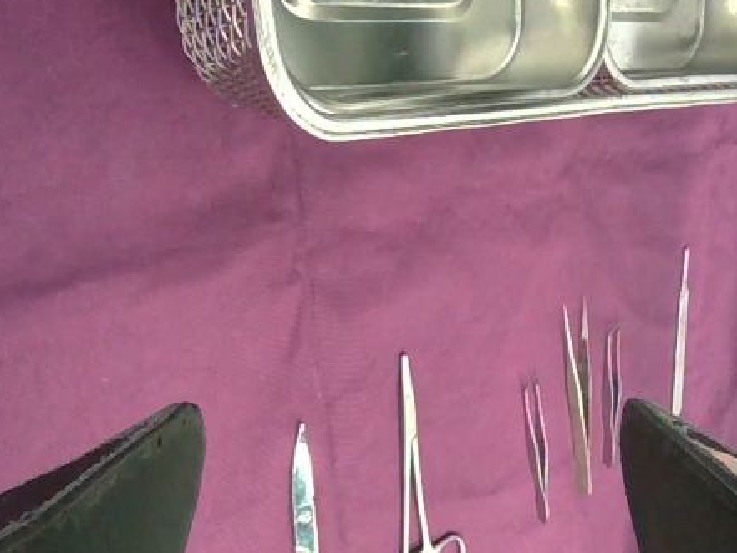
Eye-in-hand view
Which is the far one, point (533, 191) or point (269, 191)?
point (533, 191)

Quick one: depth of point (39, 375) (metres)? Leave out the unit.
0.238

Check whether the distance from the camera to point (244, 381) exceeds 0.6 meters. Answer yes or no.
No.

